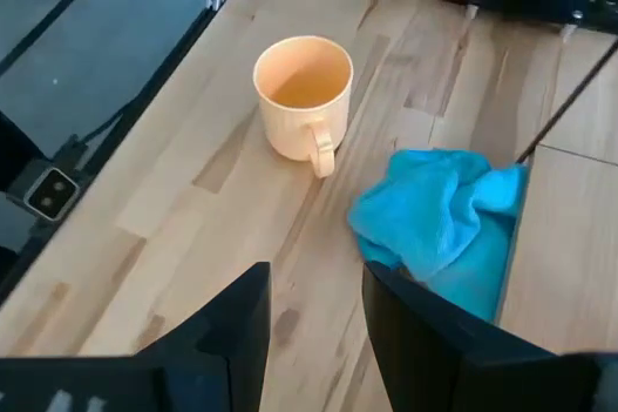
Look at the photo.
**Question:** How far forward of the tool tip is the light orange mug at (304, 87), along the tool axis? (Unit: centimeters) Roughly is fine.
**Answer:** ~29 cm.

**Question:** Find the gripper-frame vertical offset from the pointing axis to the light orange mug at (304, 87). (Unit: centimeters) Roughly is fine.
**Answer:** Up 4 cm.

**Question:** How far am I from the teal cloth at (442, 229), measured at the fingertips? (Unit: centimeters) Roughly is fine.
**Answer:** ~23 cm.

